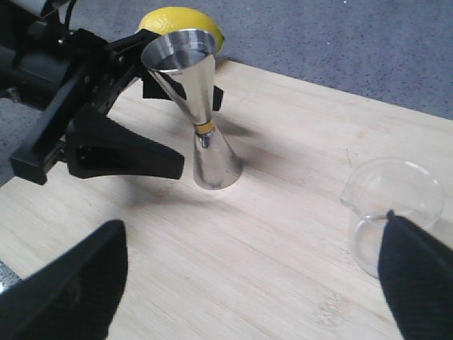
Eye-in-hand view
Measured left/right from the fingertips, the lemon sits 9.0 cm left.
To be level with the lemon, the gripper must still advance 30.3 cm.
